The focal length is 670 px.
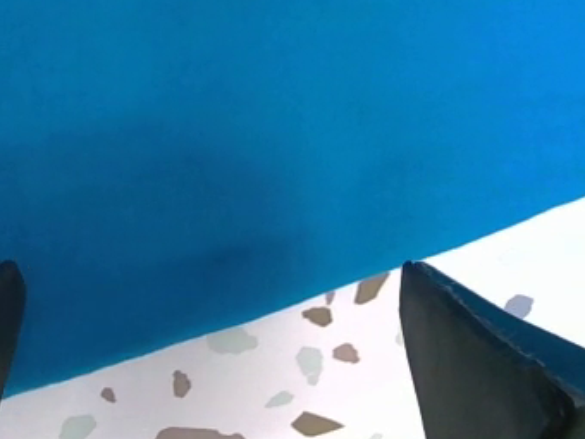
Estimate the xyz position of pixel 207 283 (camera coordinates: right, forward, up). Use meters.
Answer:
(-0.023, 0.181, -0.017)

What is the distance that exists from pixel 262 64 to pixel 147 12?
0.03m

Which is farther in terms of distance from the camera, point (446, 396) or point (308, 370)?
point (308, 370)

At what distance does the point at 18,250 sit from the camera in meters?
0.15

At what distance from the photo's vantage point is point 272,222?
18.4cm

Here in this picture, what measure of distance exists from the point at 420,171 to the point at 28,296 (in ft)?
0.37

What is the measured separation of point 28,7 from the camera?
0.14 m

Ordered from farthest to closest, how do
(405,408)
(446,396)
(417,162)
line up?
(405,408) → (417,162) → (446,396)

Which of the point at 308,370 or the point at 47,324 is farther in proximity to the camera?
the point at 308,370

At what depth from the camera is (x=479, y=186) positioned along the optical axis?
0.21 meters

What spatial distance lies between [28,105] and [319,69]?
0.243 ft

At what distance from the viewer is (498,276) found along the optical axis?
0.23 metres

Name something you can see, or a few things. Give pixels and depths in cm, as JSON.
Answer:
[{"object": "blue t-shirt", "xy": [200, 6], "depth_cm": 15.7}]

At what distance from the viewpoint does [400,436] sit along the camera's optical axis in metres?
0.23

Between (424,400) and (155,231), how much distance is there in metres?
0.08

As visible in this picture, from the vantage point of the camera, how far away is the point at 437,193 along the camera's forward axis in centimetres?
20.5

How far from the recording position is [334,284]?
0.653ft

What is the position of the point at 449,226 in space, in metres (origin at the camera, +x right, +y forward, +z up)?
(0.048, 0.211, -0.002)
